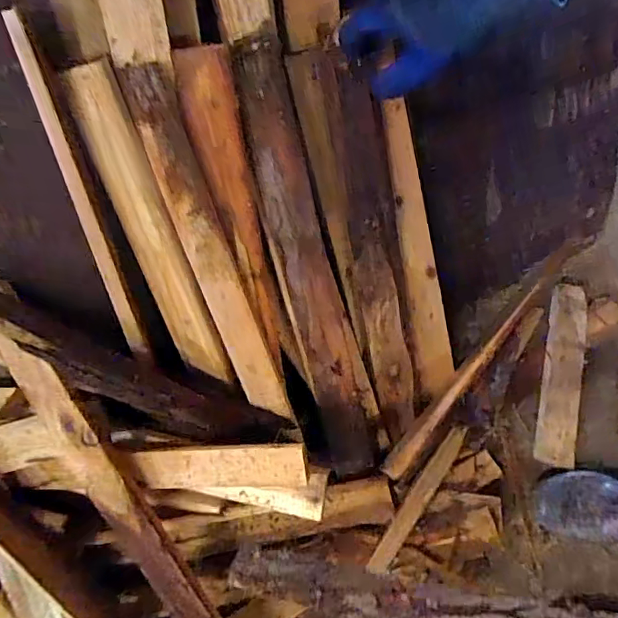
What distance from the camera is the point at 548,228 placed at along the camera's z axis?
85.0 cm

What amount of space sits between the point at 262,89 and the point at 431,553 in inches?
21.85

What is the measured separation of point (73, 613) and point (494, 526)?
1.585ft

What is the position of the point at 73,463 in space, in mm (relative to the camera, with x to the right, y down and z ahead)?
(-242, 158, 519)

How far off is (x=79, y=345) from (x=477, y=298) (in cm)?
61.9

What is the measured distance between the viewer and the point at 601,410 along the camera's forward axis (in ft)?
2.464

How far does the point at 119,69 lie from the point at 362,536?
568mm

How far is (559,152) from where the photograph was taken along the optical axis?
2.633 feet

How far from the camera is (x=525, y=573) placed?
0.657 metres

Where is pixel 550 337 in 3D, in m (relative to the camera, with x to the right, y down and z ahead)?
(0.373, 0.044, 0.781)

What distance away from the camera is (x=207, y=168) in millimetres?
479

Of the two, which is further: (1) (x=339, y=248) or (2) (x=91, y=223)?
(1) (x=339, y=248)

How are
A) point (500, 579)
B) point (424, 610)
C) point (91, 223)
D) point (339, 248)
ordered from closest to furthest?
point (424, 610), point (91, 223), point (339, 248), point (500, 579)

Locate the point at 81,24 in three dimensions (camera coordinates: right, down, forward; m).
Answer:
(-0.192, -0.240, 0.426)

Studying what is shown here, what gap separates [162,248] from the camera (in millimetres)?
535

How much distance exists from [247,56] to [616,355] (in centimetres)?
70.2

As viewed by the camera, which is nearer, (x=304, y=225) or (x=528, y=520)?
(x=304, y=225)

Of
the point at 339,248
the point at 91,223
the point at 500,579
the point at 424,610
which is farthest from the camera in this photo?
the point at 500,579

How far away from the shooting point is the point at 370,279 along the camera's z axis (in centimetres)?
61.8

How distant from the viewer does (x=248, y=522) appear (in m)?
0.622

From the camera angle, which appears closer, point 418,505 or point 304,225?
point 304,225

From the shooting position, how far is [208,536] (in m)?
0.614

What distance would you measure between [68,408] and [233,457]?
0.173 m
